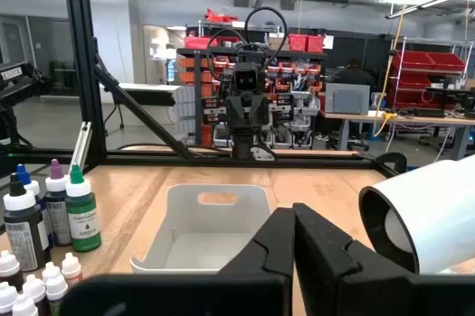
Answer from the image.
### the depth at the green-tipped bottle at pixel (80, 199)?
around 37 cm

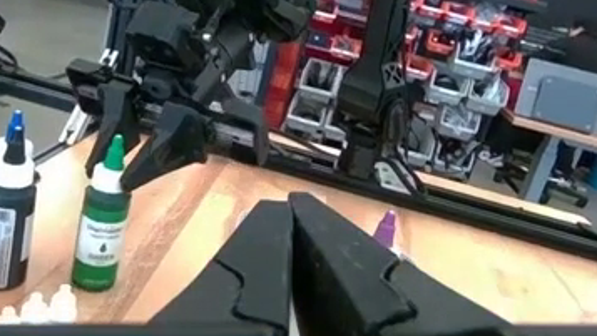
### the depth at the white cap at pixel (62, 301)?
around 33 cm

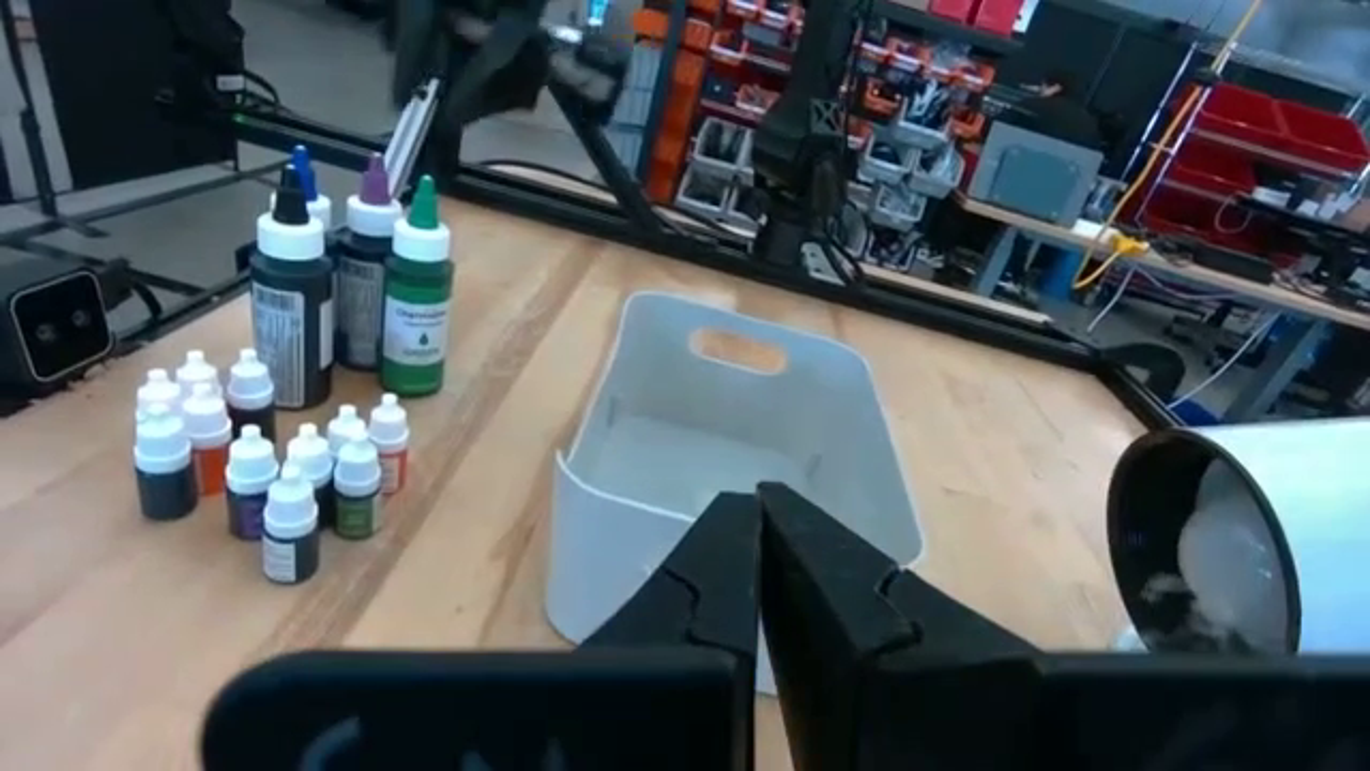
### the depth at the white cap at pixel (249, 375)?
around 30 cm

